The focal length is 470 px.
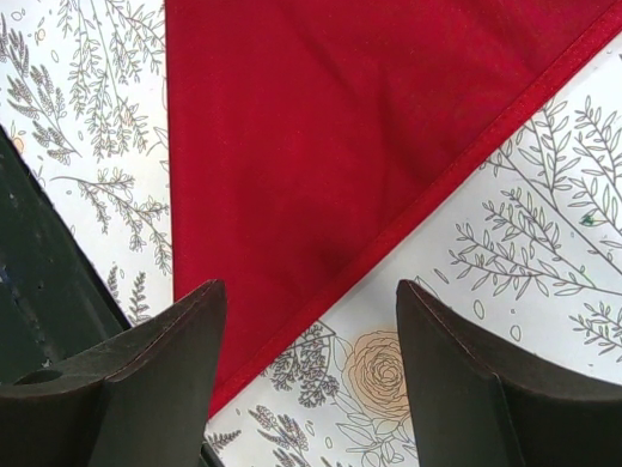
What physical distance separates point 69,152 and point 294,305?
0.523 feet

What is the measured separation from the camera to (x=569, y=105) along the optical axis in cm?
16.0

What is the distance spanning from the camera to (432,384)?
0.105 m

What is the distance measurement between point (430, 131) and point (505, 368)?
11.7 cm

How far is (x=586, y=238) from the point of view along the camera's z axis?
0.163m

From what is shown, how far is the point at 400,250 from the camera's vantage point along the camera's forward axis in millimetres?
191

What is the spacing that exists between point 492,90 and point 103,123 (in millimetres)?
195

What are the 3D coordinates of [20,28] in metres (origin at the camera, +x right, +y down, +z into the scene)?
(-0.168, -0.119, 0.270)

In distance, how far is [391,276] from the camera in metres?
0.194

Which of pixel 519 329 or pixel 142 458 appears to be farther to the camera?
pixel 519 329

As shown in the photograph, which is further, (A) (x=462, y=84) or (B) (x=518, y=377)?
(A) (x=462, y=84)

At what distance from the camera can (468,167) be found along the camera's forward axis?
0.571 feet

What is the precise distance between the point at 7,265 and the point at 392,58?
0.271 metres

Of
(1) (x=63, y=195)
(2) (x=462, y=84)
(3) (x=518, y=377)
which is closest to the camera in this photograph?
(3) (x=518, y=377)

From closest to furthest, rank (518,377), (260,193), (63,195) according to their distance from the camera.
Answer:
(518,377) < (260,193) < (63,195)

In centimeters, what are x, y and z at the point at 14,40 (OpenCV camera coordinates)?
(-17.4, -11.3, 27.3)

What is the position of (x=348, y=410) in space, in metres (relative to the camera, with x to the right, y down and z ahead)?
(0.017, 0.078, 0.209)

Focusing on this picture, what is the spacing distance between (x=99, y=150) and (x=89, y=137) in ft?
0.035

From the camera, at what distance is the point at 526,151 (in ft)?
0.549

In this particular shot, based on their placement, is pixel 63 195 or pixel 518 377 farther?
pixel 63 195

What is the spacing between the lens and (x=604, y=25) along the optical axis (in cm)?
15.1

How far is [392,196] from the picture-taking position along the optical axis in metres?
0.188

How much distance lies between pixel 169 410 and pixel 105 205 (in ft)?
0.624
